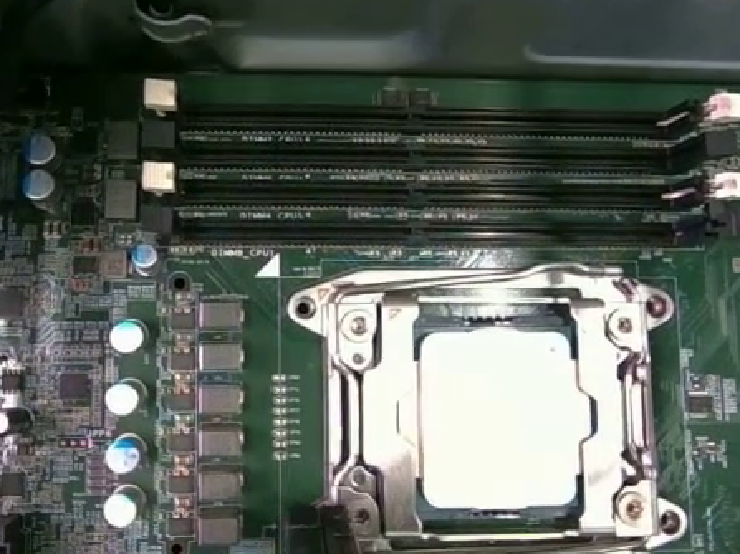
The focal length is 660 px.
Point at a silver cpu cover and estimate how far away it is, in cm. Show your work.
Location: (490, 434)
Endpoints: (329, 422), (651, 410)
Apparent size = √((651 − 329)² + (422 − 410)²) = 322 px
Physical size ≈ 8.2 cm
Distance = focal length × physical size / apparent size = 660 × 8.2 / 322 = 16.8 cm
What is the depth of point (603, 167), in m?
0.175
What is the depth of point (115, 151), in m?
0.166
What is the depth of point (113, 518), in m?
0.153
